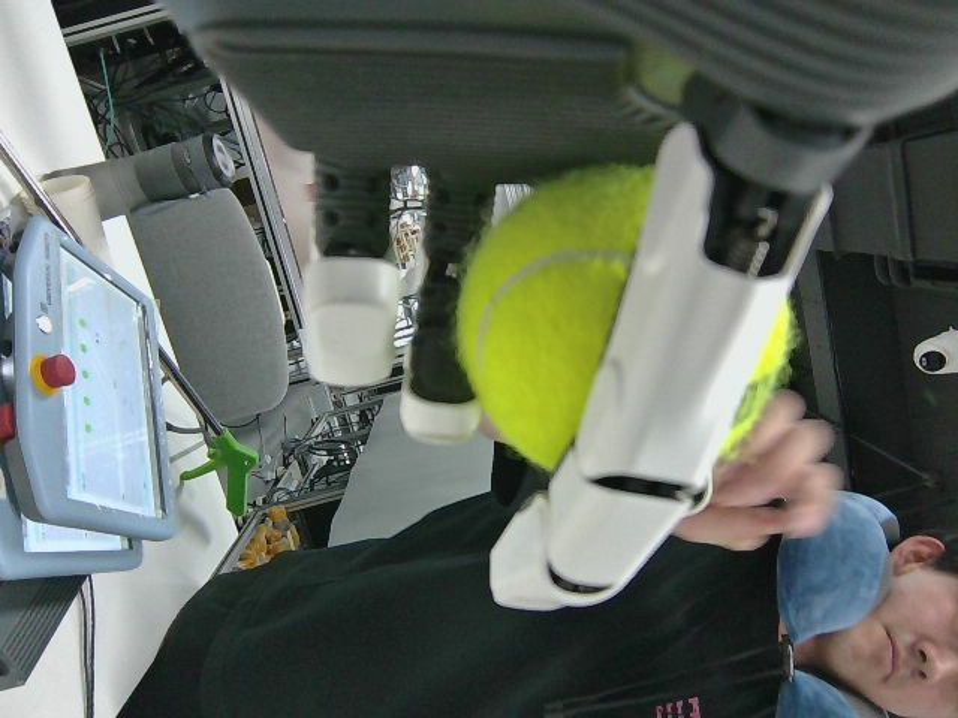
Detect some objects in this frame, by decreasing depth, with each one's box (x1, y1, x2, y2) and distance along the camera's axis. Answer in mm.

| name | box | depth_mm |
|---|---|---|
| gray office chair | [55, 135, 289, 425] | 1399 |
| green plastic clamp | [181, 429, 259, 516] | 1126 |

